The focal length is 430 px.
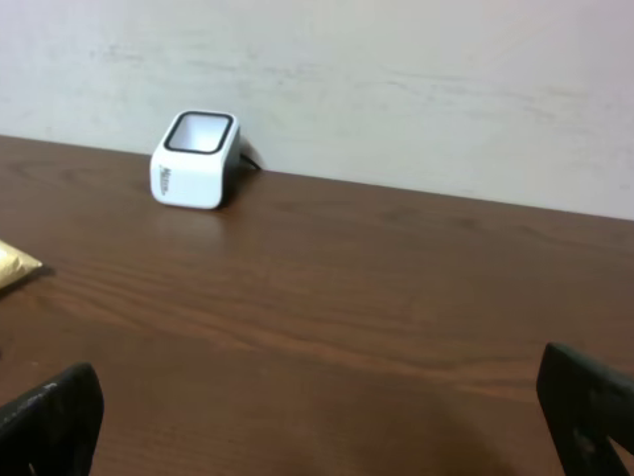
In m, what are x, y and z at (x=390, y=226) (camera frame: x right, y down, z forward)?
(0.086, -0.013, 0.510)

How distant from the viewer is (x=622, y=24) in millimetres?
467

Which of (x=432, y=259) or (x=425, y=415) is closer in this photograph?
(x=425, y=415)

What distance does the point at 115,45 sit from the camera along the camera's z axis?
580 mm

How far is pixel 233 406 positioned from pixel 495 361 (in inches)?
7.95

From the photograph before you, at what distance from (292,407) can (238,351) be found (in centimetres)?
6.5

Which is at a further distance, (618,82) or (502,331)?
(618,82)

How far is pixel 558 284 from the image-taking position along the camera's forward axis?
0.431 meters

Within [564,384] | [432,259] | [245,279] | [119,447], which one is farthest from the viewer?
[432,259]

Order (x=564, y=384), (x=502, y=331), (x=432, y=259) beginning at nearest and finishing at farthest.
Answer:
(x=564, y=384), (x=502, y=331), (x=432, y=259)

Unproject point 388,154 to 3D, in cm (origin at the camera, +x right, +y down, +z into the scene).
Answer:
(9.7, -11.4, 58.4)

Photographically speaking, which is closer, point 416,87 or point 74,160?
point 416,87

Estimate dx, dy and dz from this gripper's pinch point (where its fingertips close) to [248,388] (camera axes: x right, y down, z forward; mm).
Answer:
(-45, 70, 202)

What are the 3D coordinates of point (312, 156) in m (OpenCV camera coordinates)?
(-0.007, -0.115, 0.606)

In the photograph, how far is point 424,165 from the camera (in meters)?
0.583

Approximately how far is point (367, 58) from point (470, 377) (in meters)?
0.392

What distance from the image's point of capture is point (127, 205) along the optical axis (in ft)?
1.677

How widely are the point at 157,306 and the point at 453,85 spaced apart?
0.424m

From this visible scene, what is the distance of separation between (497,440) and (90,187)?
52.7cm

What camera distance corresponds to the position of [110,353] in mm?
314

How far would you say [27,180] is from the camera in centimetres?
54.8

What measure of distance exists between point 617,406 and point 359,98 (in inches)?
20.80

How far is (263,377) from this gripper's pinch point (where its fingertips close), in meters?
0.224

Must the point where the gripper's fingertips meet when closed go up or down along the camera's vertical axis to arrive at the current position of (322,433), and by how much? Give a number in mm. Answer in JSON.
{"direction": "down", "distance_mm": 89}

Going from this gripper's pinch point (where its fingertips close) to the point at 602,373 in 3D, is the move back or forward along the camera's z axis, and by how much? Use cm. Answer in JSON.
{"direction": "back", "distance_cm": 1.9}

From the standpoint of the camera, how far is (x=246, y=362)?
0.317m

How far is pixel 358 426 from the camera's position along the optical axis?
0.278 m
